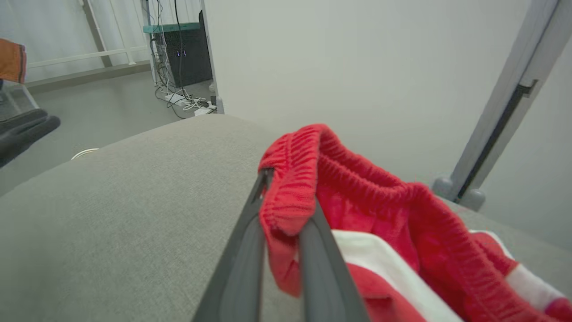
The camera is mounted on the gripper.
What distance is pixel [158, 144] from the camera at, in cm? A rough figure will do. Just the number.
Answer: 44
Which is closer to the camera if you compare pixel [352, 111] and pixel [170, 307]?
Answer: pixel [170, 307]
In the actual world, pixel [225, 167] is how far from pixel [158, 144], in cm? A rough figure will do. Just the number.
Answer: 17
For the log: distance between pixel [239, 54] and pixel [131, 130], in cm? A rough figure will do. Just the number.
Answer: 106
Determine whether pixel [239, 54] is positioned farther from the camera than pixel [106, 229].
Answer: yes
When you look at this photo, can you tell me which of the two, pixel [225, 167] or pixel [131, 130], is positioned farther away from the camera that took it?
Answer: pixel [131, 130]
